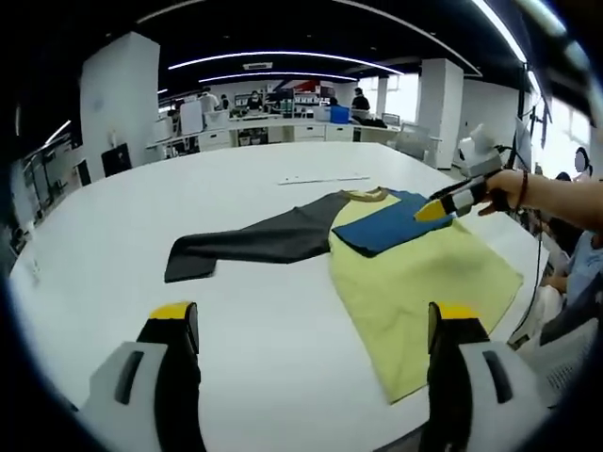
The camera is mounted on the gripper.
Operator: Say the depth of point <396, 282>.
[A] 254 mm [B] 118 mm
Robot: A
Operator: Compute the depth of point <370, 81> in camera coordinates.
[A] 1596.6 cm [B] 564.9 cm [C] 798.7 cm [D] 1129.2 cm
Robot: B
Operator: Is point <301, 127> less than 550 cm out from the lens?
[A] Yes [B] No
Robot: A
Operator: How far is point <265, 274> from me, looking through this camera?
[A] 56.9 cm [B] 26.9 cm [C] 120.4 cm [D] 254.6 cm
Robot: B
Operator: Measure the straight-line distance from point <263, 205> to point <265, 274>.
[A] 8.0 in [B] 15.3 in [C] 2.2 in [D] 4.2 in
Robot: A
